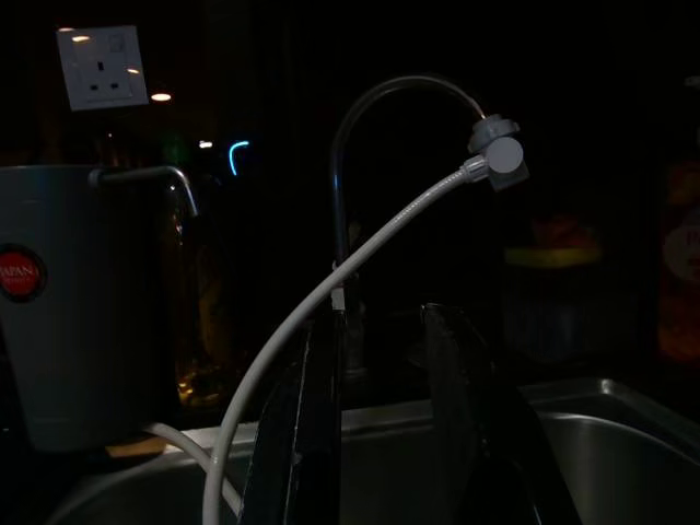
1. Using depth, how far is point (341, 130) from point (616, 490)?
Around 41.5 centimetres.
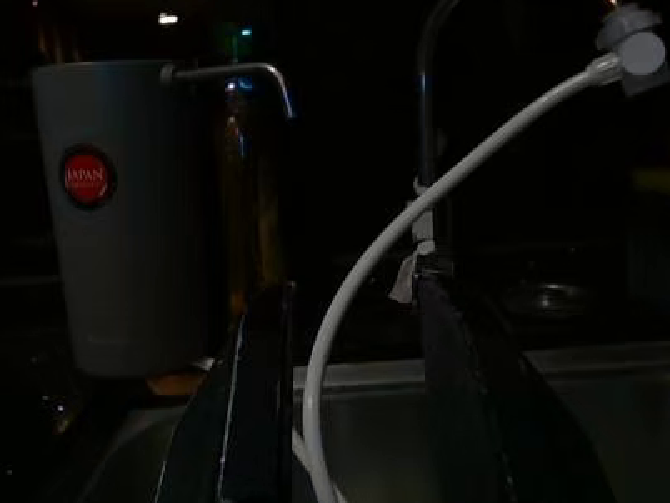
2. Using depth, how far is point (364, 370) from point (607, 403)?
Around 19.0 centimetres.
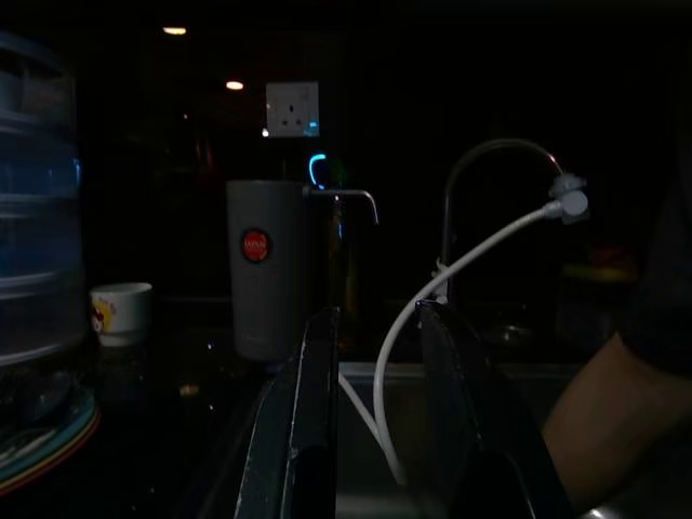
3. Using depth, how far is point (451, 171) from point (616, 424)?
Around 39.5 centimetres.
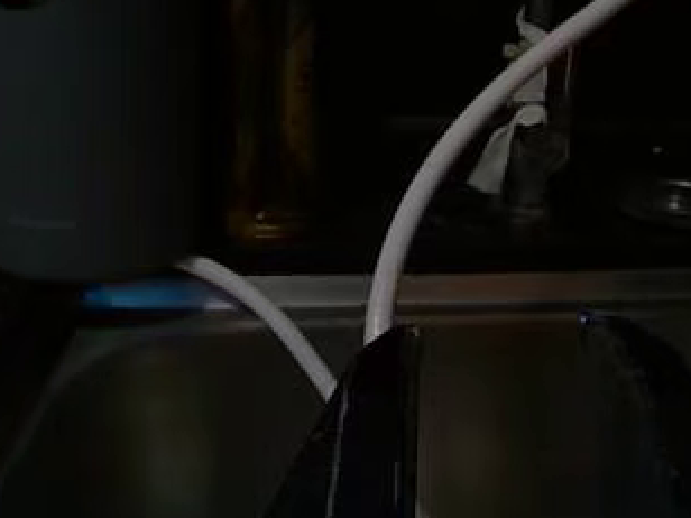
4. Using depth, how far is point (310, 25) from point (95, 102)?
Around 13.0 centimetres.
